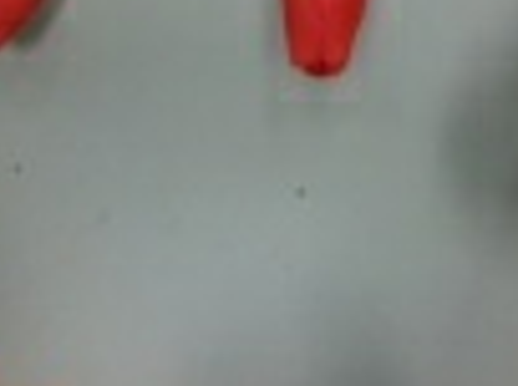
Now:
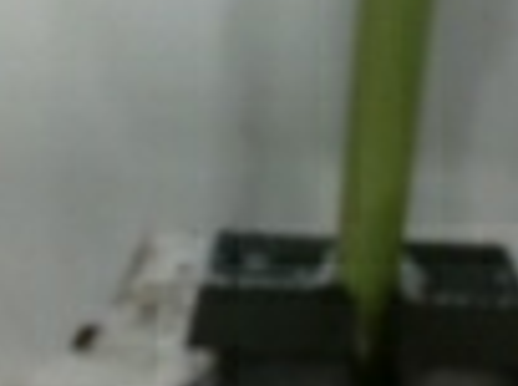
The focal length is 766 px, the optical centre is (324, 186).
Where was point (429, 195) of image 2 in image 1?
out of view
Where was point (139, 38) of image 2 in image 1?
out of view
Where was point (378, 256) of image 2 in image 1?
out of view
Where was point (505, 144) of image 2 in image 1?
out of view
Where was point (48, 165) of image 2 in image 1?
out of view
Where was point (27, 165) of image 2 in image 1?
out of view
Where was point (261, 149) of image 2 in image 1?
out of view
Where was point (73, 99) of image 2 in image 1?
out of view
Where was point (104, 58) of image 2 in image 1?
out of view
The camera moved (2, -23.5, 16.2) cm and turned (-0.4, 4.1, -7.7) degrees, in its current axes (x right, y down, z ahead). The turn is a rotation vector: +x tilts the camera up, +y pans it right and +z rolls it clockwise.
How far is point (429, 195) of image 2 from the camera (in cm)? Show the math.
In image 1: out of view, so can't triangulate
Estimated depth ≈ 8.4 cm
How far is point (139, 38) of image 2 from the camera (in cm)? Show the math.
In image 1: out of view, so can't triangulate
Estimated depth ≈ 8.0 cm
